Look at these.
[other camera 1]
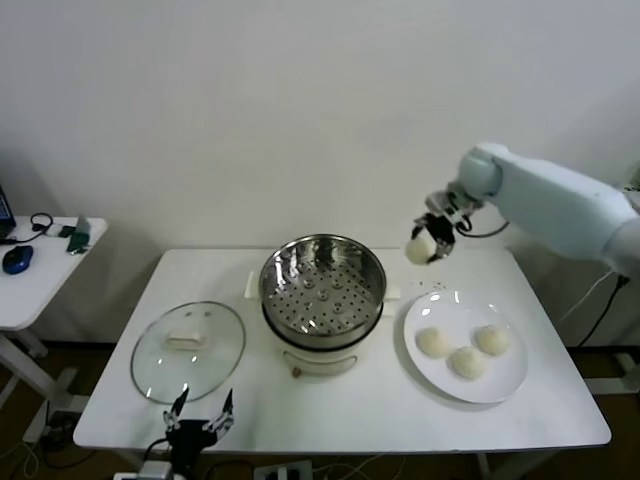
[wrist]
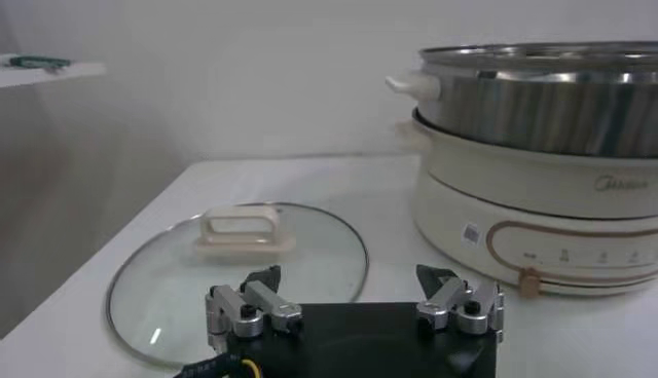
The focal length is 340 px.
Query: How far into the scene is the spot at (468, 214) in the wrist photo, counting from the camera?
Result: It's 33.8 centimeters away.
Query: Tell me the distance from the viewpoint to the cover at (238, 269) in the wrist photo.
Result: Close to 38.5 centimeters.
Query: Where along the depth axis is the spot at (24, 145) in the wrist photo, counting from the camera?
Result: 70.4 centimeters from the camera.
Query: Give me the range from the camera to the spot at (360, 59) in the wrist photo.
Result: It's about 63.9 centimeters away.
